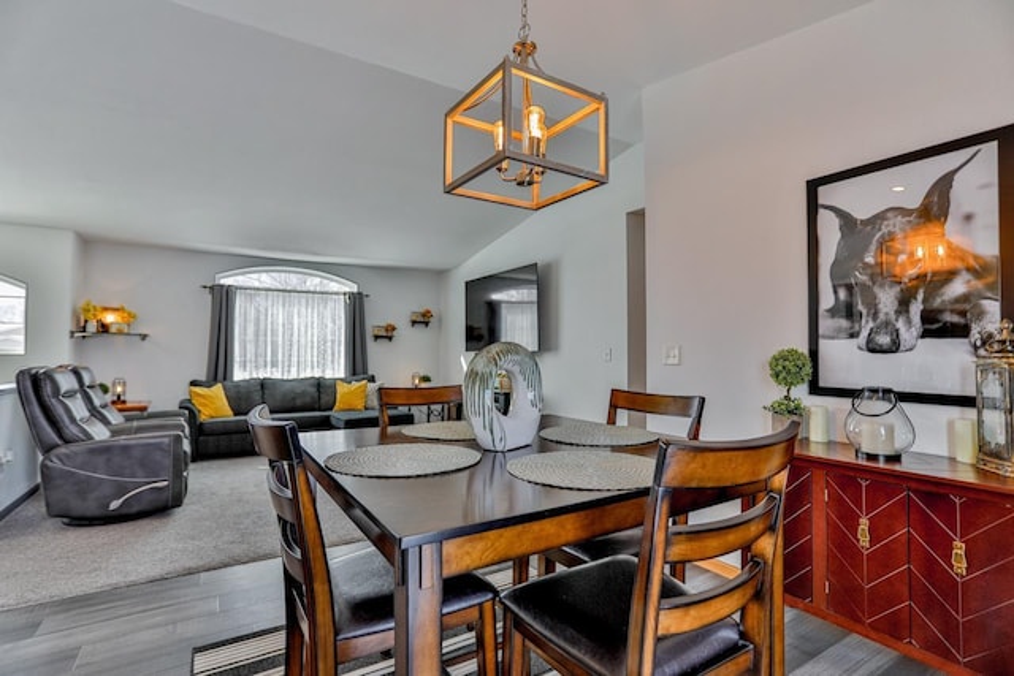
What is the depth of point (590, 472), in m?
1.388
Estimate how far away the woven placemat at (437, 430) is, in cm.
200.2
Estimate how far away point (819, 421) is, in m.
2.221
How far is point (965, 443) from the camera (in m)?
1.827
